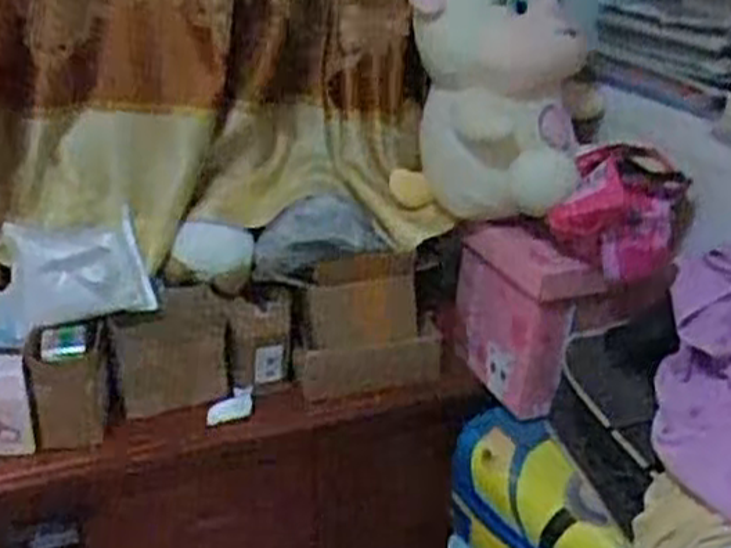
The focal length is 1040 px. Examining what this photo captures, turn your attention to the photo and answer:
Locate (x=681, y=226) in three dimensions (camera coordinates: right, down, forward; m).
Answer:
(0.423, -0.064, 1.380)

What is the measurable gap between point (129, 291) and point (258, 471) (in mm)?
326

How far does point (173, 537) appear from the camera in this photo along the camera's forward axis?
1592mm

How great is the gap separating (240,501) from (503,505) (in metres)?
0.401

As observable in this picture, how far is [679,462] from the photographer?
1.144 metres

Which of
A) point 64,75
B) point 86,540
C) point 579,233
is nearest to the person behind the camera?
point 579,233

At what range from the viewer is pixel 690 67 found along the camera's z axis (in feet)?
4.578

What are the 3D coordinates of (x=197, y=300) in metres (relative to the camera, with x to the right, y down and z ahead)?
(-0.243, 0.039, 1.514)

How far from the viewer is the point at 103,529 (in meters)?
1.553

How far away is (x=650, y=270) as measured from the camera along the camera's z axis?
4.539 feet

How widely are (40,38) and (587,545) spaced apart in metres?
1.130

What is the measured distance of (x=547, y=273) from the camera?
140.5cm

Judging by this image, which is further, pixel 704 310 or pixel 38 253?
pixel 38 253

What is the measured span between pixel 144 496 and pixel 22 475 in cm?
17.9

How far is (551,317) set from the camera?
4.750 feet

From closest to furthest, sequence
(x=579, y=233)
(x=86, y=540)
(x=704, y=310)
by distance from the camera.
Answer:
(x=704, y=310) < (x=579, y=233) < (x=86, y=540)

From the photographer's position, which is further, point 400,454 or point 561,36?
point 400,454

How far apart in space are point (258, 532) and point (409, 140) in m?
0.647

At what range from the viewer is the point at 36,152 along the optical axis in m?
1.391

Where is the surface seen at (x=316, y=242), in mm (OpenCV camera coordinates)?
(-69, -44, 1477)

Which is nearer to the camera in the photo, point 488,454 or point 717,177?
point 717,177

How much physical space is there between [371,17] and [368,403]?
55.3 cm

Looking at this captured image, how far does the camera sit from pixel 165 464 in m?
1.523
